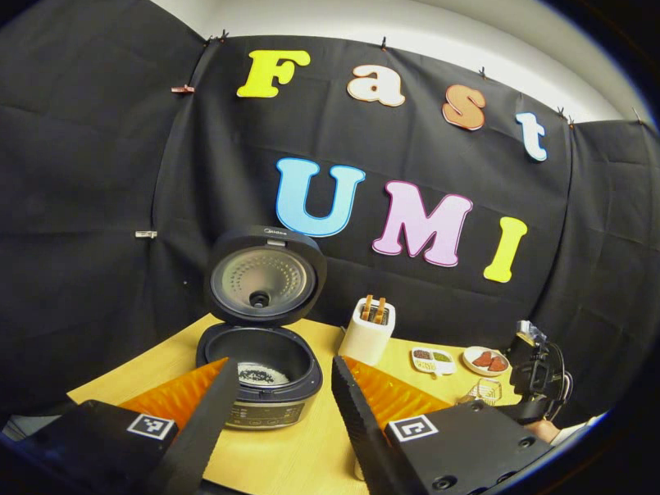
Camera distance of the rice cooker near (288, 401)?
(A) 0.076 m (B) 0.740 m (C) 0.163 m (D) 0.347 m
(D) 0.347 m
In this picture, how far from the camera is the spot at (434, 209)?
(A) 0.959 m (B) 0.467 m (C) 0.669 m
(A) 0.959 m
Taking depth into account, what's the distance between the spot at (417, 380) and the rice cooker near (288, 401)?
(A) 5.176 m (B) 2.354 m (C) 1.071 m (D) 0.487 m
(D) 0.487 m
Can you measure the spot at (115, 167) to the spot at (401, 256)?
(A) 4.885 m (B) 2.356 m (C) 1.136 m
(C) 1.136 m
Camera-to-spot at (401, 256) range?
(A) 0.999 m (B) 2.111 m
(A) 0.999 m
